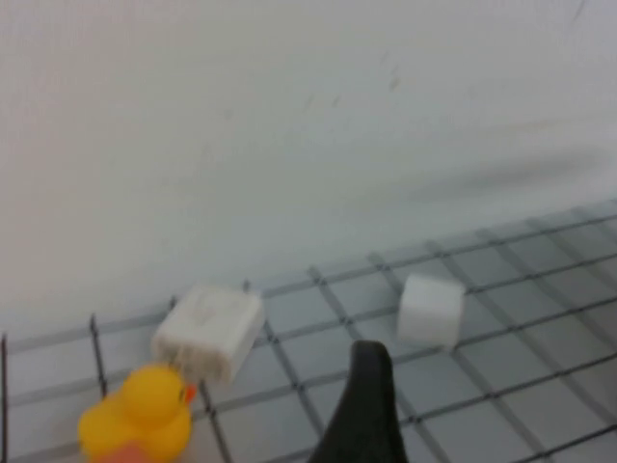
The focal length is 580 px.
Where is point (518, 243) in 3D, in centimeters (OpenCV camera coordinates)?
(16.4, 0.3, 45.0)

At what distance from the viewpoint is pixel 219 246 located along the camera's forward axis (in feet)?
1.24

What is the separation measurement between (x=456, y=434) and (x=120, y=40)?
258 millimetres

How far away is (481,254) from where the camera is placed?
43.4cm

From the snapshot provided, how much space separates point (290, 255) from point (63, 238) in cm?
14.5

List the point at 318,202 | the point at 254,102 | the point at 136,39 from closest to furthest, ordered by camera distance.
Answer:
the point at 136,39, the point at 254,102, the point at 318,202

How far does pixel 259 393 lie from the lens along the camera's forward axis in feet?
0.99

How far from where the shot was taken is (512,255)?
43.4 centimetres

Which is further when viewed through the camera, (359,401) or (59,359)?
(59,359)

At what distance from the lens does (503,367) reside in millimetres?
331

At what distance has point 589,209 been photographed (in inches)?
19.66

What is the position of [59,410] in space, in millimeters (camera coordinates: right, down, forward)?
(-120, 84, 287)

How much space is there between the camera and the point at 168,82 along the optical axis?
31.6 centimetres

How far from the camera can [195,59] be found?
31.6 centimetres

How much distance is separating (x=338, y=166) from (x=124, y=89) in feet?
0.47

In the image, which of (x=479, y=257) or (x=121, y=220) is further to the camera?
(x=479, y=257)

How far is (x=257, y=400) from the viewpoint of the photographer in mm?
298

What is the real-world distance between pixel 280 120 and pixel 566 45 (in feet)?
0.73

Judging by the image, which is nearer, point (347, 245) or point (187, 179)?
point (187, 179)

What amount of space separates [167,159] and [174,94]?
38mm

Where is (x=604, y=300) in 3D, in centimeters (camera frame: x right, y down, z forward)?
(20.0, 4.1, 39.1)

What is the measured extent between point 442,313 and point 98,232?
0.20m

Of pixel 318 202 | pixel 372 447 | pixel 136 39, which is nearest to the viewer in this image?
pixel 372 447
